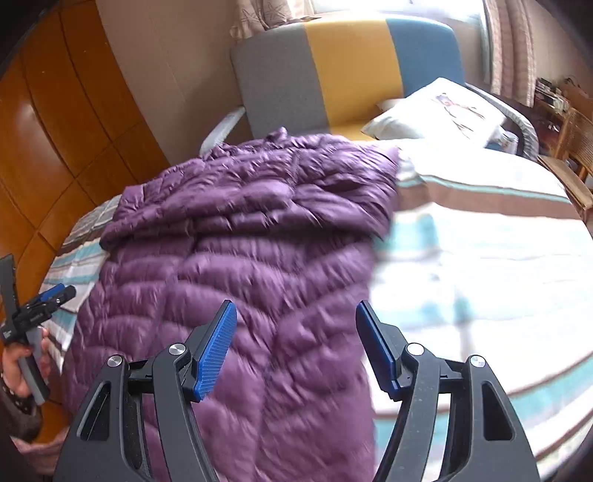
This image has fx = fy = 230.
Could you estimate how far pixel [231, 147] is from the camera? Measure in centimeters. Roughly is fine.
44 cm
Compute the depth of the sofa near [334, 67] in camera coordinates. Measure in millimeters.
767 mm
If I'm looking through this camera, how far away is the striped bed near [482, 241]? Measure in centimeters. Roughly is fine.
21 cm
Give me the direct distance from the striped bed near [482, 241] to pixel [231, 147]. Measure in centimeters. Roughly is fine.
47 cm
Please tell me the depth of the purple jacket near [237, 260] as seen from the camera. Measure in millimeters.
245 mm
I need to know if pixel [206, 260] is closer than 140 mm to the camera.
no
